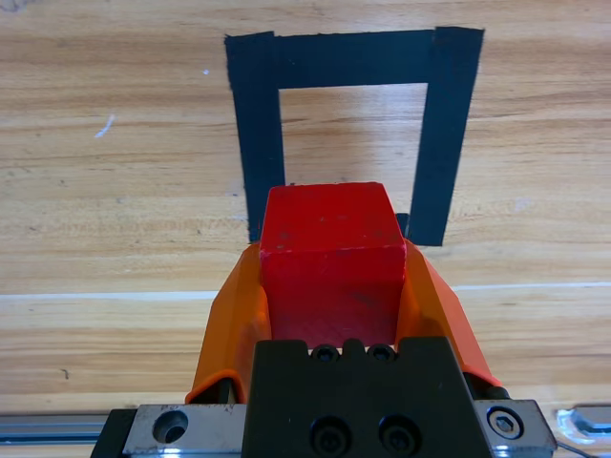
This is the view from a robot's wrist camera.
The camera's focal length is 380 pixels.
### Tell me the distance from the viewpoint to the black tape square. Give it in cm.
15.4 cm

